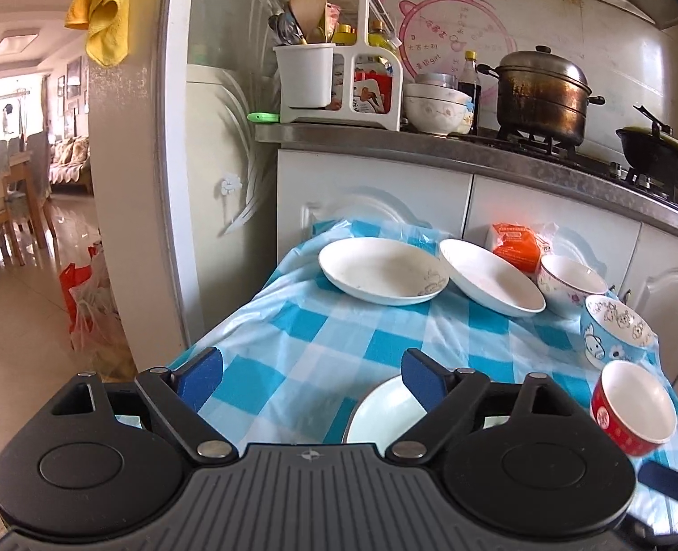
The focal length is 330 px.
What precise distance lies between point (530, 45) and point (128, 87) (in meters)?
1.12

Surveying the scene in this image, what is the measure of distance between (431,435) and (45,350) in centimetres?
152.4

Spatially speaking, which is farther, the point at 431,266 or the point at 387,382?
the point at 431,266

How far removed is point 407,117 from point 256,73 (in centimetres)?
35.0

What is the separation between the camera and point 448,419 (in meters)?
0.07

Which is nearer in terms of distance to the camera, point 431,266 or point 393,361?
point 393,361

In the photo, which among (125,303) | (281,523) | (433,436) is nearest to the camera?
(281,523)

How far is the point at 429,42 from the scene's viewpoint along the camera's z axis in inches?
33.48

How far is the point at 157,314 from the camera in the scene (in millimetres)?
586

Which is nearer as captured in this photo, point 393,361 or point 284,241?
point 393,361

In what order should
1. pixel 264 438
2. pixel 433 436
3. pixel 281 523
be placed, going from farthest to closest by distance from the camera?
pixel 264 438, pixel 433 436, pixel 281 523

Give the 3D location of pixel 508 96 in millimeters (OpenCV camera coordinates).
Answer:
(409, -417, 628)

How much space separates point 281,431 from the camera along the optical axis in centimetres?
23.1

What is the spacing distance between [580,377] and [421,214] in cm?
41.1

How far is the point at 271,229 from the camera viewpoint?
33.06 inches

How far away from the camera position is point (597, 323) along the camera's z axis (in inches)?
11.38

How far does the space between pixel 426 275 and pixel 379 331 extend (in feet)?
0.47

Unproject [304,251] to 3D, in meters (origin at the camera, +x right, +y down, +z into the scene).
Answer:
(-0.052, -0.037, 0.500)

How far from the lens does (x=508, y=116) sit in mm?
649

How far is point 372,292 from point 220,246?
42.8 cm

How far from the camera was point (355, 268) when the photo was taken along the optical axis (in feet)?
1.55

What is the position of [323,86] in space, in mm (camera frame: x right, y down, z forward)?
(-23, -339, 530)

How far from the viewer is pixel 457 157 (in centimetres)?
52.7
